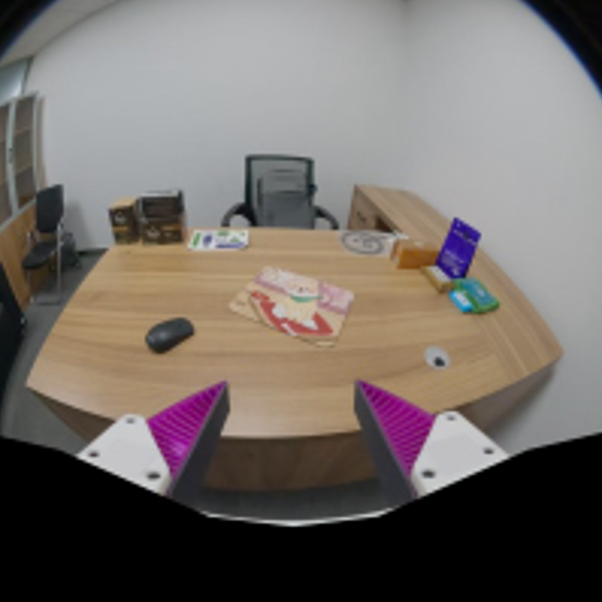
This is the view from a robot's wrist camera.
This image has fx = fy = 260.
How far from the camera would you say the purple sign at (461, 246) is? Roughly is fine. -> 75 centimeters
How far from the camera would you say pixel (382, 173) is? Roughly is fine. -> 188 centimeters
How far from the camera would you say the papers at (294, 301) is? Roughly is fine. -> 64 centimeters
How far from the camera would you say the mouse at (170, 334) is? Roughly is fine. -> 48 centimeters
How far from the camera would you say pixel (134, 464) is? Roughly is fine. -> 6 centimeters
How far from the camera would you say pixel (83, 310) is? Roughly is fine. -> 51 centimeters
